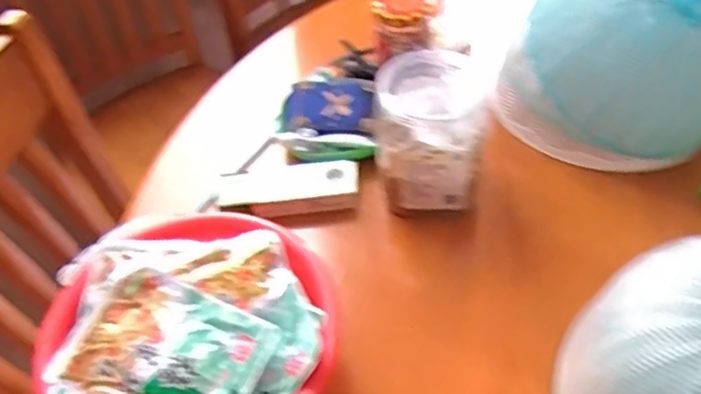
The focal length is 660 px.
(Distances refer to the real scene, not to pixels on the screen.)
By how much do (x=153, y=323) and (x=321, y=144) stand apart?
0.296m

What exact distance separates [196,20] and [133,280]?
0.994m

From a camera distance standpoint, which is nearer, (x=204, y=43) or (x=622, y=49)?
(x=622, y=49)

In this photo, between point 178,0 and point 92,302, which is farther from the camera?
point 178,0

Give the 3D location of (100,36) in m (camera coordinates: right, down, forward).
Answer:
(-0.520, -0.333, 1.378)

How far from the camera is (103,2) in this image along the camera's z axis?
4.345 feet

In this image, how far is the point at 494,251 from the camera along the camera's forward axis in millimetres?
651

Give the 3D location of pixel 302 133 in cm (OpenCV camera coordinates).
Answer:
(-5.4, -7.1, 74.3)

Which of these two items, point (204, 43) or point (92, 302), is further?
point (204, 43)

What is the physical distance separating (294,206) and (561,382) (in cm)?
30.4

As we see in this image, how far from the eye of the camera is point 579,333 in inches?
20.92

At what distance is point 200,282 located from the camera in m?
0.535

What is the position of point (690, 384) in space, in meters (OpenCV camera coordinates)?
(0.214, 0.118, 0.417)

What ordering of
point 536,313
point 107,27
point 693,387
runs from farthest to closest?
point 107,27 → point 536,313 → point 693,387

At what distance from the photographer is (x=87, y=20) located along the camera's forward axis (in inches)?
52.75

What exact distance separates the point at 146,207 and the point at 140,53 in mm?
820

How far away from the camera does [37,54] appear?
726mm

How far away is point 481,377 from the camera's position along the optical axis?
0.557 m

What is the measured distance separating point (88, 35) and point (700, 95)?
3.787 feet

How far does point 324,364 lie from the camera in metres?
0.480

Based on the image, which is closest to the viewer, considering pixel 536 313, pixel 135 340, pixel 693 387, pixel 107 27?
pixel 693 387

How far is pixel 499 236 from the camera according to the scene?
0.662 metres

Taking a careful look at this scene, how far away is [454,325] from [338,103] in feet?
0.963
